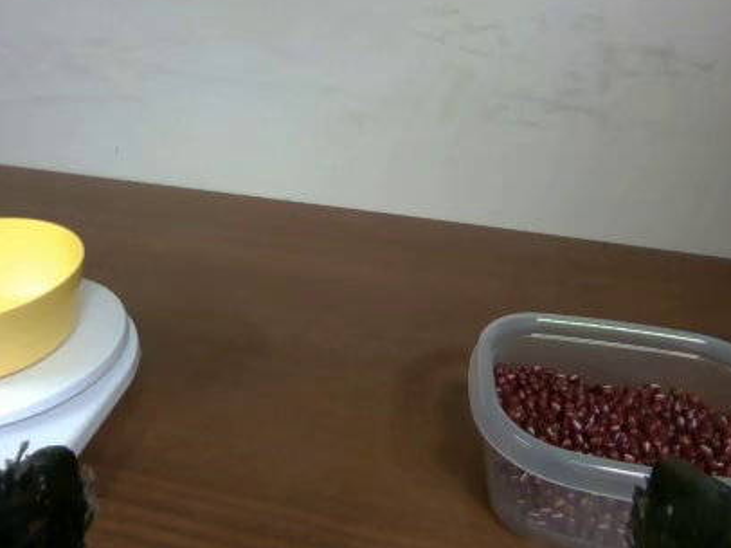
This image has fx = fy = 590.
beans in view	Yes
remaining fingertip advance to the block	Not in frame
